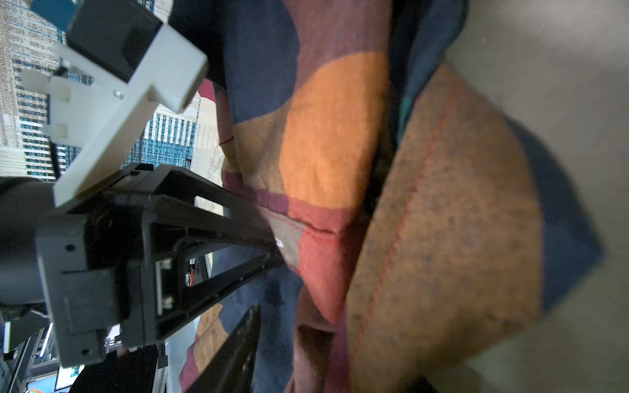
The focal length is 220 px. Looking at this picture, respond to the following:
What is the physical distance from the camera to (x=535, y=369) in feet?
0.205

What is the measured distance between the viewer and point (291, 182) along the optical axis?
0.285ft

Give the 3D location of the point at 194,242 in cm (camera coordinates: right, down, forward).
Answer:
(-6.5, 2.5, 12.3)

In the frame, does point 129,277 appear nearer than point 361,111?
No

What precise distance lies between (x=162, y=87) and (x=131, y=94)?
0.013 metres

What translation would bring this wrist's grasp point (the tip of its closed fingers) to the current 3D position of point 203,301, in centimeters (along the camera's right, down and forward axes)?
(-5.8, 0.4, 2.7)

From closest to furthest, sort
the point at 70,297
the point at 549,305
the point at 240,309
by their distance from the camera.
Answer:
1. the point at 549,305
2. the point at 70,297
3. the point at 240,309

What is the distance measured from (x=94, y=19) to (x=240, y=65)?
0.058m

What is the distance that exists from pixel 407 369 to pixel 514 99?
81mm

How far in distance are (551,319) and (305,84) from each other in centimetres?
9.8

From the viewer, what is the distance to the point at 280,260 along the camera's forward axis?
14.0 centimetres

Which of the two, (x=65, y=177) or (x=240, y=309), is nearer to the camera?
(x=65, y=177)

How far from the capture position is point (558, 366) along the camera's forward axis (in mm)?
60

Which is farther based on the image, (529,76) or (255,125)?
(255,125)

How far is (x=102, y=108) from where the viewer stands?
0.104 meters

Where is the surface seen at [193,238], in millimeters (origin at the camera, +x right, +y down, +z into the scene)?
(-57, 20, 108)

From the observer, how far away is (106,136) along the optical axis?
10.0cm

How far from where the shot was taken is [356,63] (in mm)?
65

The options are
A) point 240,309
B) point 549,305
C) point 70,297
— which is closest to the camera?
point 549,305

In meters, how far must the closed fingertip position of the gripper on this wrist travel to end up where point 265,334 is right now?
0.059

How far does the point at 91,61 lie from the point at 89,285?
8.7 cm

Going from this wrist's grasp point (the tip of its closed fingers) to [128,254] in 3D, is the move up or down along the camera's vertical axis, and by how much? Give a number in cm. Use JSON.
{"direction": "up", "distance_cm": 2.5}

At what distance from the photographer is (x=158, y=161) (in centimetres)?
61.5

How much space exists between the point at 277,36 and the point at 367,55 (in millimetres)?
46

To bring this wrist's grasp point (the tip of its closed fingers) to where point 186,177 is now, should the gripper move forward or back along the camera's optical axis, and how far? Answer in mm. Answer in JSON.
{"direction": "forward", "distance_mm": 57}

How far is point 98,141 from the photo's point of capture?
0.099 m

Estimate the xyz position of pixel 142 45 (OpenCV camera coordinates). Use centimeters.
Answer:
(-7.4, -6.1, 9.7)
